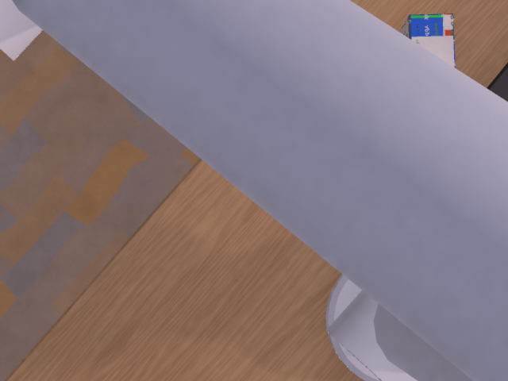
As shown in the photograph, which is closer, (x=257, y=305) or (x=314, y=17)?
(x=314, y=17)

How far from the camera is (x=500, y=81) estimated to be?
0.826 meters

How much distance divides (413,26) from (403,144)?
527mm

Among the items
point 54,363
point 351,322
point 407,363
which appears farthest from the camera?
point 54,363

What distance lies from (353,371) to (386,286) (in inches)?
22.12

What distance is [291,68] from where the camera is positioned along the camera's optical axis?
10.77 inches

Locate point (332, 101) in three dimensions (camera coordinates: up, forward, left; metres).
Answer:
(0.020, 0.266, -0.018)

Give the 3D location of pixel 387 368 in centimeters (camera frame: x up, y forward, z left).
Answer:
(-10.6, 70.3, -7.9)

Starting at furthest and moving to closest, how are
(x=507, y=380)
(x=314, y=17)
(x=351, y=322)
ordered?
(x=351, y=322), (x=314, y=17), (x=507, y=380)

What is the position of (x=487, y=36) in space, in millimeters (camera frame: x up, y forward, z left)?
(112, 861, -170)

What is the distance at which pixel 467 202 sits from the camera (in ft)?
0.805

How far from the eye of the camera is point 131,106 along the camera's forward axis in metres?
1.762

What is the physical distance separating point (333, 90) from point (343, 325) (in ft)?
1.539

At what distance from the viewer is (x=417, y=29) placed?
30.28 inches

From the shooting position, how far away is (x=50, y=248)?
1.746 meters

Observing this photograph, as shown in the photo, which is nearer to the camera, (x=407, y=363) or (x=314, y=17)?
(x=314, y=17)

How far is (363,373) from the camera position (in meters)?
0.808

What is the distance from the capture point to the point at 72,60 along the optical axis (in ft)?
5.798

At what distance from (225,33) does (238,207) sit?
570 millimetres

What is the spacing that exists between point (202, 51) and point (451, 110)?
2.52 inches

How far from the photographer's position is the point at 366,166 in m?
0.258

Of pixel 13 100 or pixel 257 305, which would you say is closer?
pixel 257 305
